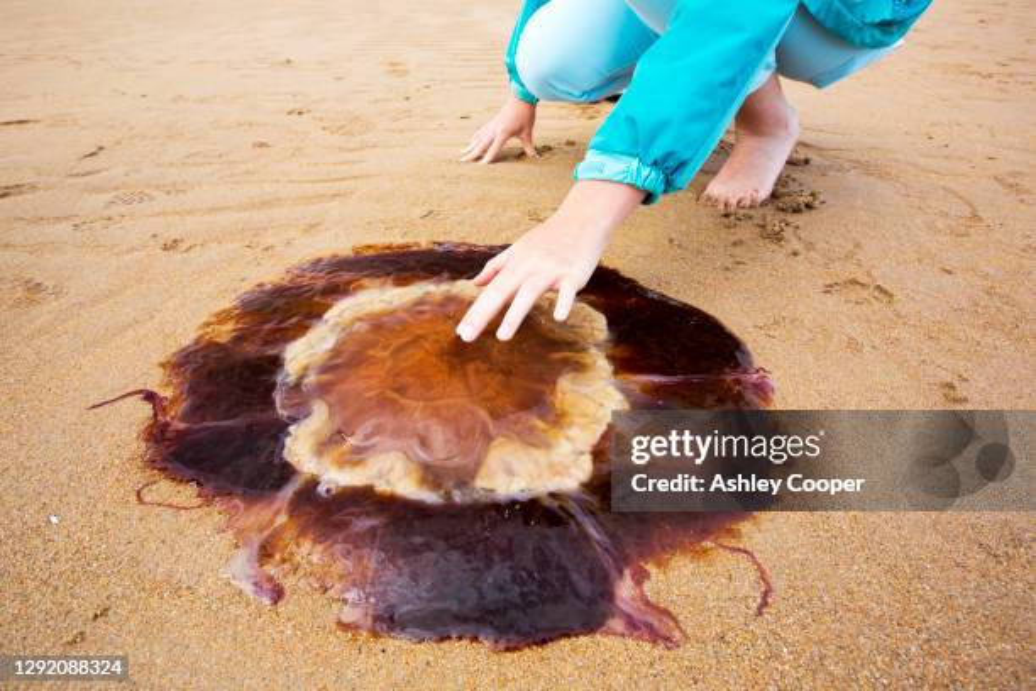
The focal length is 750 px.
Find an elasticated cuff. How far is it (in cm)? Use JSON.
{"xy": [623, 173], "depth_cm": 66.6}
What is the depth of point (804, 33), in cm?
99.8
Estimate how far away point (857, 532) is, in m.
0.618
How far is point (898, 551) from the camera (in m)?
0.602
